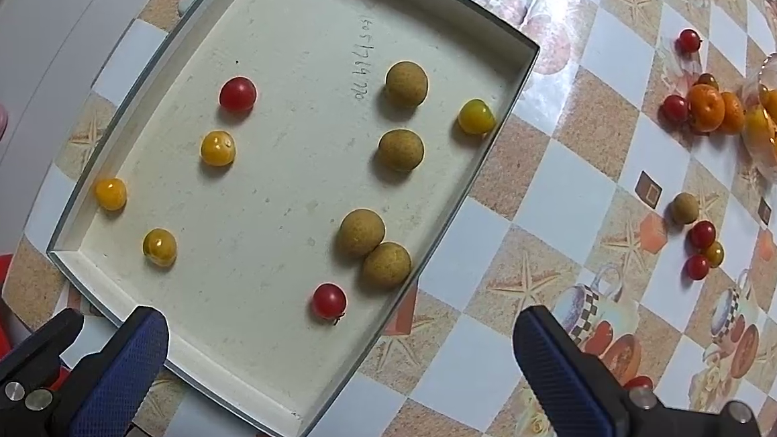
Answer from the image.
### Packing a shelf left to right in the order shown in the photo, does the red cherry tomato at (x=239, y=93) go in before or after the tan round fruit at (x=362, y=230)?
before

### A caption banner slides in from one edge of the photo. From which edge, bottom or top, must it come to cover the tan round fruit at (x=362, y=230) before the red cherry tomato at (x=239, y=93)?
bottom

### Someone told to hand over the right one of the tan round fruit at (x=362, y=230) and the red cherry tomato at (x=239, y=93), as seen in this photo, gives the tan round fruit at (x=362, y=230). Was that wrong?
no

